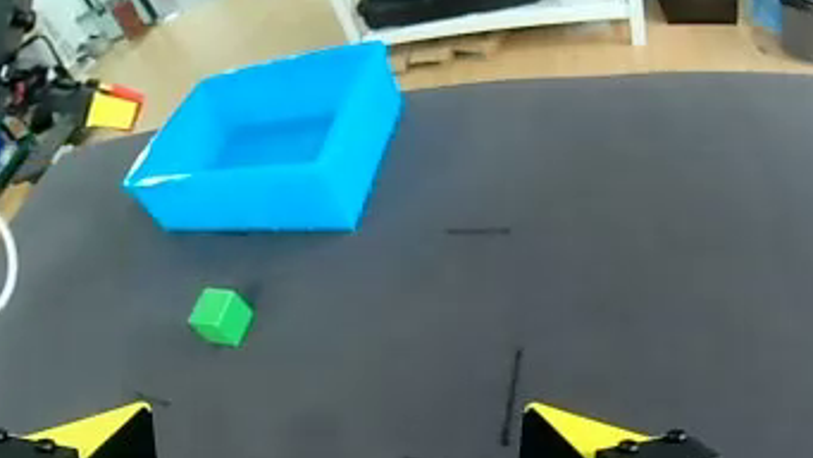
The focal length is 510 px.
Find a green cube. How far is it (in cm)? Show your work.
Position in the image: (218, 313)
Edges: (197, 303), (248, 329)
Size in the image = sqrt((248 - 197)^2 + (329 - 303)^2) = 57 px
Physical size: about 4.2 cm
Distance = focal length * physical size / size in the image = 510 * 4.2 / 57 = 37.6 cm
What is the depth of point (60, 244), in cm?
57.2
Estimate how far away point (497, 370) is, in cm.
27.5
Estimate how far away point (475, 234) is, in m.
0.345
